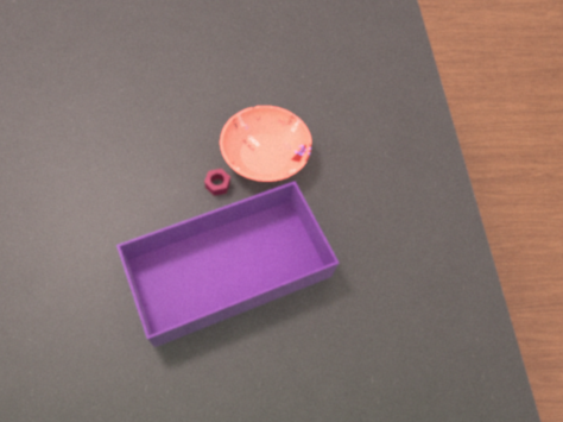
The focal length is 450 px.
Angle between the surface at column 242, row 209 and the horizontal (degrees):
90
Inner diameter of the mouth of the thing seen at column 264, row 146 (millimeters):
148
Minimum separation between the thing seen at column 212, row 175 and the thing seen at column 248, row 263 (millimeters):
52
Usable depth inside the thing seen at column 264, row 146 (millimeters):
33
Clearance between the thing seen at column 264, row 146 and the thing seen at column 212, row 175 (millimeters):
15
